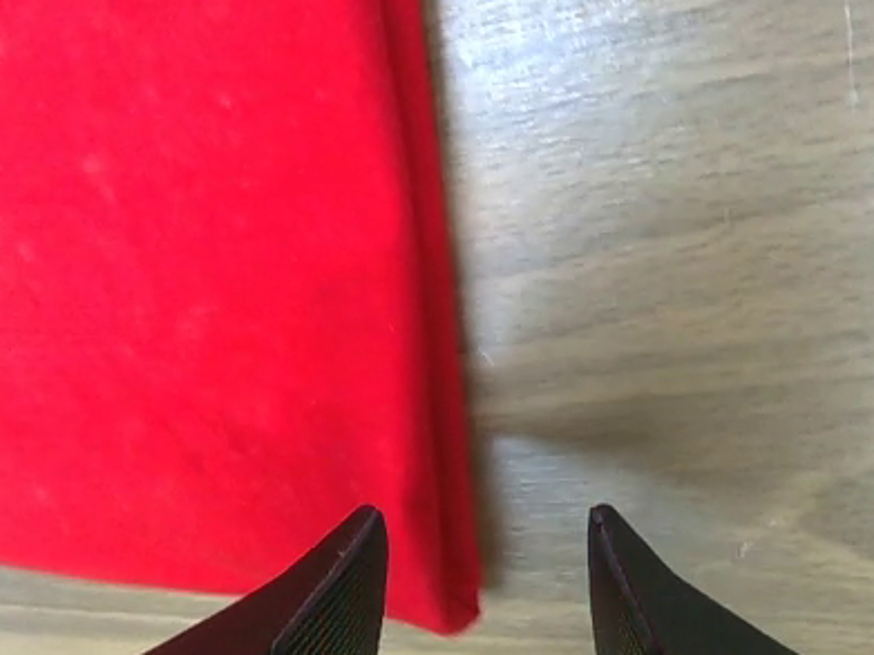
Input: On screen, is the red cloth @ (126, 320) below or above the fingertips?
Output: above
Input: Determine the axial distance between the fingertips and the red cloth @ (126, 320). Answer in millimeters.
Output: 42 mm
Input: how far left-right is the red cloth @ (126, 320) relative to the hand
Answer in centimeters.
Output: left: 6.9 cm
